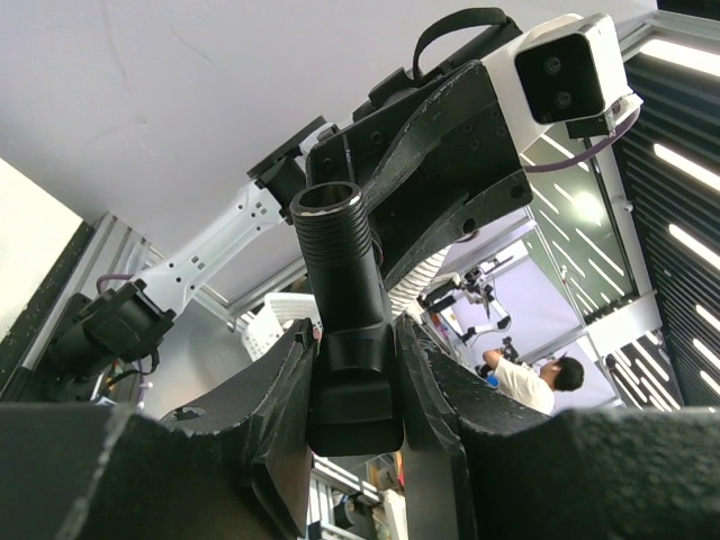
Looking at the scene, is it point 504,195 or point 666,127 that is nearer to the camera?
point 504,195

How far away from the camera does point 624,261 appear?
4.665m

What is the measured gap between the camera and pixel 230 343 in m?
0.852

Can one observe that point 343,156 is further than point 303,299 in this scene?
No

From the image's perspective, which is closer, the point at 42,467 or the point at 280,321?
the point at 42,467

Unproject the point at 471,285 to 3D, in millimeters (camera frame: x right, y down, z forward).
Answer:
(811, 60, 3290)

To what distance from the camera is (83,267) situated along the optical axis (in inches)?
25.35

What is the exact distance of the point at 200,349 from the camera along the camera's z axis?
2.504 feet

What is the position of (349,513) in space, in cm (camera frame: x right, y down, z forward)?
(-2.7, 46.3, 86.0)

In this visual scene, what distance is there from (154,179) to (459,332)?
10.733ft

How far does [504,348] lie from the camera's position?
3.684 metres

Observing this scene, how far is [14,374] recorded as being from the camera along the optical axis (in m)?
0.476

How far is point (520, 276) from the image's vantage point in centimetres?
390.3

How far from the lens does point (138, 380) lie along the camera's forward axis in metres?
0.607

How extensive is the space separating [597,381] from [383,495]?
12.270ft

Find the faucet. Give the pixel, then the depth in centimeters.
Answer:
(338,259), 13.3 centimeters

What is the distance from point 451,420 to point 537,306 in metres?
4.228

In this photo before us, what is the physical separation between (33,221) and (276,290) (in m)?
0.417
